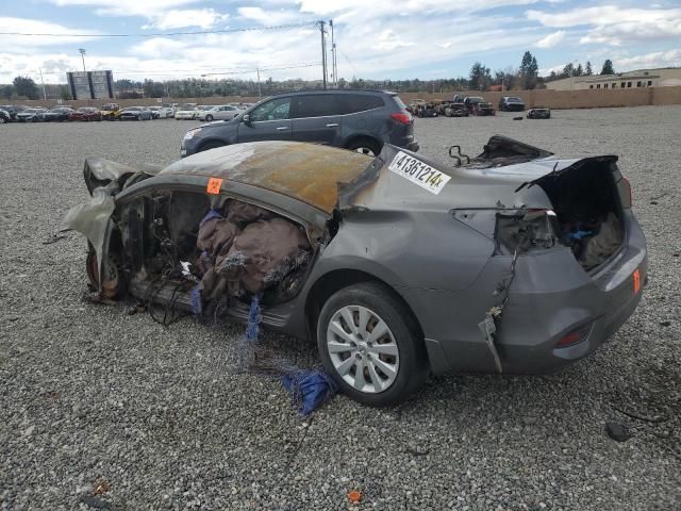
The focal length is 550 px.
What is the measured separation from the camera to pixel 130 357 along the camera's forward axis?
387 cm

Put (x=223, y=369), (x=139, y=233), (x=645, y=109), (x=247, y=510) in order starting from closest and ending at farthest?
1. (x=247, y=510)
2. (x=223, y=369)
3. (x=139, y=233)
4. (x=645, y=109)

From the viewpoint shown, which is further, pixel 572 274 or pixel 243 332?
pixel 243 332

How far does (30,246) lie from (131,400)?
4.42 m

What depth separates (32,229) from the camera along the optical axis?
7.71 metres

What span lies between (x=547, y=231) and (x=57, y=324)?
3784 millimetres

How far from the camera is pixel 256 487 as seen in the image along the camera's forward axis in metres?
2.59

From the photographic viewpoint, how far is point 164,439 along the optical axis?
9.69 feet

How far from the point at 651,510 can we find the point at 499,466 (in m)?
0.63

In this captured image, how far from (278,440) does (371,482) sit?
586 millimetres

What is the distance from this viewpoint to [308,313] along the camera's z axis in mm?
3404

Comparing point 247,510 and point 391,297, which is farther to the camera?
point 391,297

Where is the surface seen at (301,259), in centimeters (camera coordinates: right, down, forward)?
(-25, 2, 360)

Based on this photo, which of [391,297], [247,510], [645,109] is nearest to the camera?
[247,510]

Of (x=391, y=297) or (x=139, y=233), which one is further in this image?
(x=139, y=233)

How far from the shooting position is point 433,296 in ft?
8.96

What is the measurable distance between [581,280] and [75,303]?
413 centimetres

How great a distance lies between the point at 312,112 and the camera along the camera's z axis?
37.6 ft

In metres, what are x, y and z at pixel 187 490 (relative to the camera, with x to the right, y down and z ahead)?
(-0.71, 1.09, 2.58)

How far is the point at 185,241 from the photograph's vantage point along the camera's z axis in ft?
14.6

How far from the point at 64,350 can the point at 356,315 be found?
231cm

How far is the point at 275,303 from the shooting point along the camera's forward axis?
3.63m

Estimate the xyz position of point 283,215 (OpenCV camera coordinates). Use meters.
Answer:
(-0.36, -0.25, 3.52)
